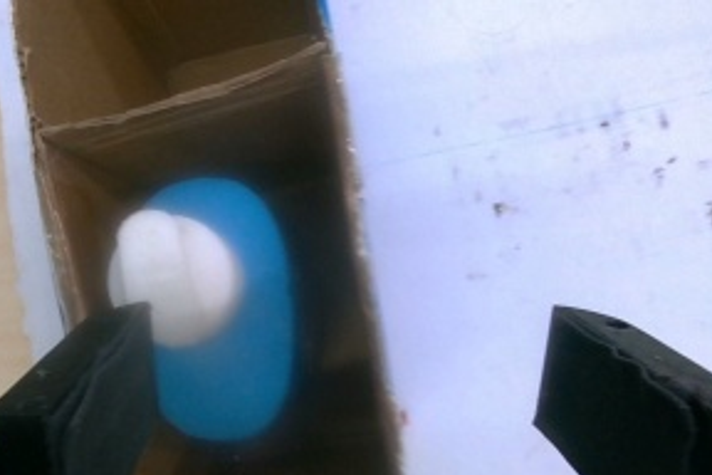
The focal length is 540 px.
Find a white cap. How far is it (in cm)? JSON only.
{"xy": [176, 270], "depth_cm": 12.7}
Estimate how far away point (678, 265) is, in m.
0.30
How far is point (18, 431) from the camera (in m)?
0.07
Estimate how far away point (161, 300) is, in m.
0.13
